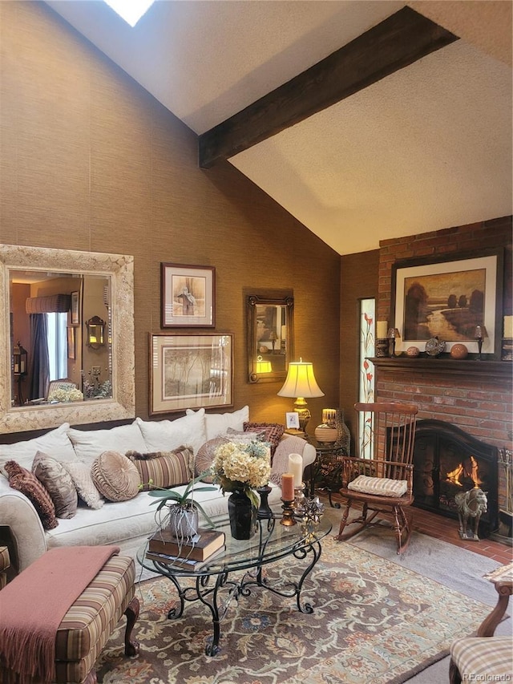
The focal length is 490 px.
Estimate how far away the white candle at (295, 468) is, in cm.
305.3
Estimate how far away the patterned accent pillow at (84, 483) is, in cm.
323.0
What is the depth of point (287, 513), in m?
2.85
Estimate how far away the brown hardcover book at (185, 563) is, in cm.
237.5
